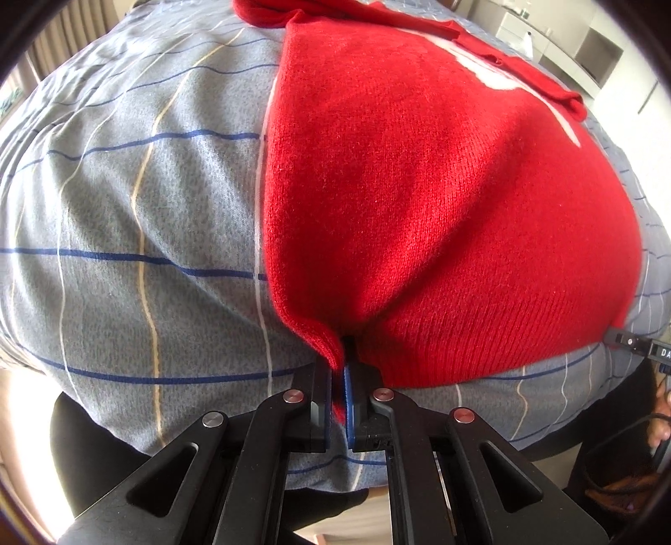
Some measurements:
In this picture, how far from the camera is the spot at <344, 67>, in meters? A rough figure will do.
Its depth is about 0.08 meters.
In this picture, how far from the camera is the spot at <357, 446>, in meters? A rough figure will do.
Its depth is about 0.06 meters.
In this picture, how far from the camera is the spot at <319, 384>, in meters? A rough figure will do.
Its depth is about 0.08 meters.
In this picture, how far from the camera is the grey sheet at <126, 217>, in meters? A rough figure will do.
Its depth is about 0.07 meters.
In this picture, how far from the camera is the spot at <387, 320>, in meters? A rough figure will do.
Its depth is about 0.09 meters.
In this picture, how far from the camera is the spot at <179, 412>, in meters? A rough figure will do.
Its depth is about 0.07 meters.
